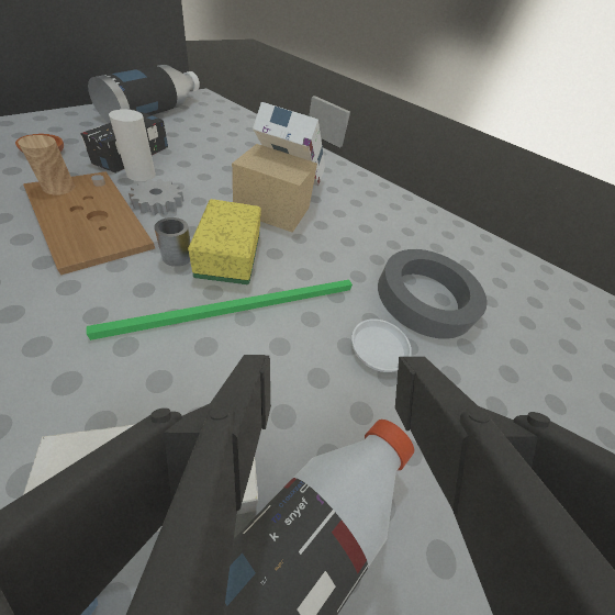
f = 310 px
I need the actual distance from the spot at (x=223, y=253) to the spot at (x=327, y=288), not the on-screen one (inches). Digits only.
4.3
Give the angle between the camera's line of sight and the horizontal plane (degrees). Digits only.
49
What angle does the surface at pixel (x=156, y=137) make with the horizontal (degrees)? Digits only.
90
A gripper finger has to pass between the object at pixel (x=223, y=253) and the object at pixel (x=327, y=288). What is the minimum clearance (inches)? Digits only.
0.9
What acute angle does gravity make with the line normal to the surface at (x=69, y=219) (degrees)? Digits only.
0
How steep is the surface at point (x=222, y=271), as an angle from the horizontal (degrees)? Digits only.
88
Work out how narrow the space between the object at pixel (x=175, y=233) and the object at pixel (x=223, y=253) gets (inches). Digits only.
0.3
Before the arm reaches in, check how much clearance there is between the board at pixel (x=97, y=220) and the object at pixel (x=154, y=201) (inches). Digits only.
0.2
